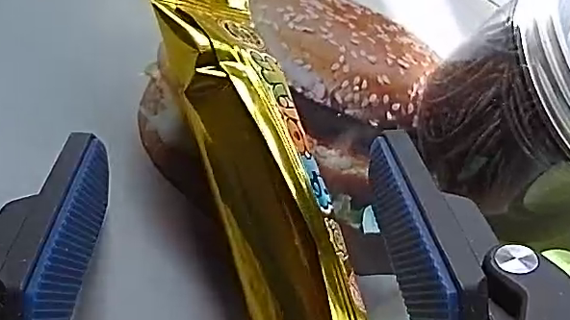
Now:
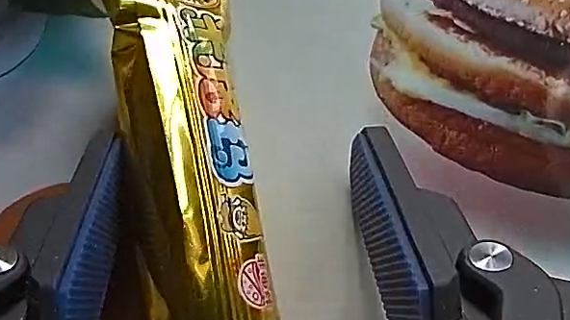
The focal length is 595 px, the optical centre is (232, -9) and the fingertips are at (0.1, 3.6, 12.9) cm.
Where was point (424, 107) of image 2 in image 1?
[185, 161]
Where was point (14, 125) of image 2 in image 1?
out of view
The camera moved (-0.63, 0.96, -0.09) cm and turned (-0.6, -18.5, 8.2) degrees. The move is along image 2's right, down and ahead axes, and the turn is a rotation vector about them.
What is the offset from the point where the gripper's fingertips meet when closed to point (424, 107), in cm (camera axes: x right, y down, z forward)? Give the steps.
Same point in image 1: (185, 161)
Lens distortion: small
With the camera's turn undone = (185, 161) rotated by (0.6, 18.5, -8.2) degrees = (405, 151)
Parallax in y = 151 - 107 = 44 px
Pixels from centre = 151 - (-9) = 160 px
Depth = (focal length · move down - pixels from centre · move ahead) / parallax = (595 · 0.96 - 160 · (-0.09)) / 44 = (571.2 - (-14.4)) / 44 = 585.6 / 44 = 13.3 cm
Right of the camera ≈ 4.5 cm
Down from the camera ≈ 2.7 cm
Offset = (right, down, depth) - fingertips = (4.5, 2.7, 13.3) - (0.1, 3.6, 12.9) = (4.4, -0.9, 0.4) cm
Between the fingers? maybe
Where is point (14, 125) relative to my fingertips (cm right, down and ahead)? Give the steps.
Same point in image 1: out of view, so can't triangulate
Depth by eye ≈ 13.4 cm
Right of the camera ≈ -5.3 cm
Down from the camera ≈ 3.2 cm
Offset = (right, down, depth) - fingertips = (-5.3, 3.2, 13.4) - (0.1, 3.6, 12.9) = (-5.4, -0.4, 0.5) cm
Between the fingers? no
